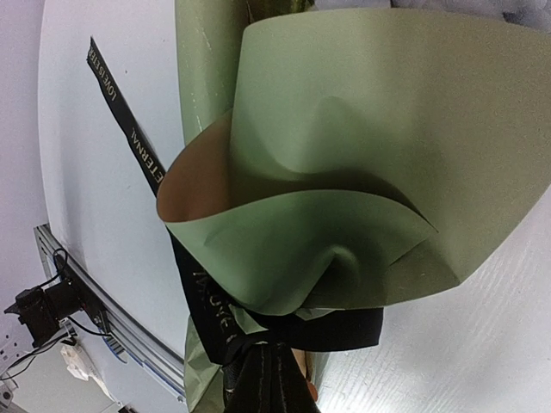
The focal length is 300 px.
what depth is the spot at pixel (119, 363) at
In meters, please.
0.495 meters.

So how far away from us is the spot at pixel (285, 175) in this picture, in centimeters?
I'd say 9.2 centimeters.

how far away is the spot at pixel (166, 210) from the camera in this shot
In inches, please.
3.4 inches or so.

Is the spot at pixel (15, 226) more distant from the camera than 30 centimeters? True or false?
True.

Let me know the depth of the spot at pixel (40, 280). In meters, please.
That's 0.549 meters.

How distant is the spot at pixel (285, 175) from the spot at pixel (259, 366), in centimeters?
Best guess: 5.7 centimeters.

